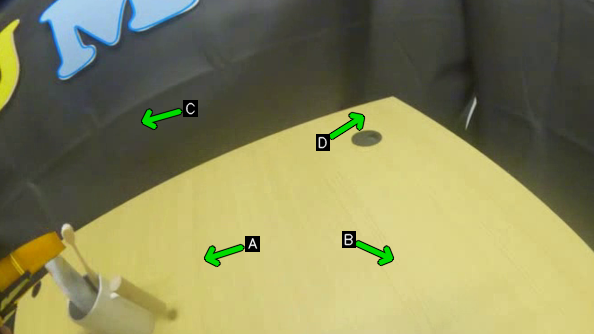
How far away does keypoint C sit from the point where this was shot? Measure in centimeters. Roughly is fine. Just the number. 57
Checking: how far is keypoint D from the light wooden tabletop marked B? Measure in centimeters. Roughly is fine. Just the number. 39
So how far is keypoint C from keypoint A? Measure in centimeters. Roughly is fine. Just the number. 39
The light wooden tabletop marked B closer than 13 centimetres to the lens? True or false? false
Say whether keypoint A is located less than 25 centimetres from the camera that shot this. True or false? false
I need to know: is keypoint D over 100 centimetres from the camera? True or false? false
